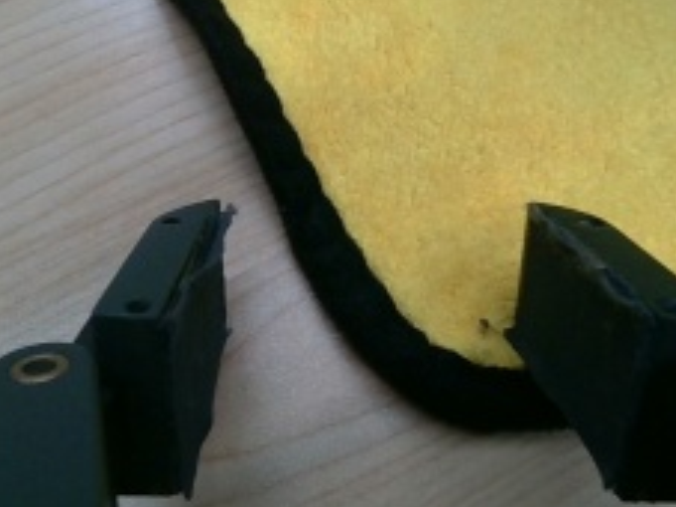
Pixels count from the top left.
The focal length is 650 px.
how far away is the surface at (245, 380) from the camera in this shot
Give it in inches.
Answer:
4.2 in.
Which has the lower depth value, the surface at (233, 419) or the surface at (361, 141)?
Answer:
The surface at (233, 419).
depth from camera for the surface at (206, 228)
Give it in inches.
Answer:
3.5 in.
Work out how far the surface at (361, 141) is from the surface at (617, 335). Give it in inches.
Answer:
2.8 in.
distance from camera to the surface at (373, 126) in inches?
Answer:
5.2 in.
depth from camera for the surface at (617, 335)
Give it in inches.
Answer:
2.9 in.
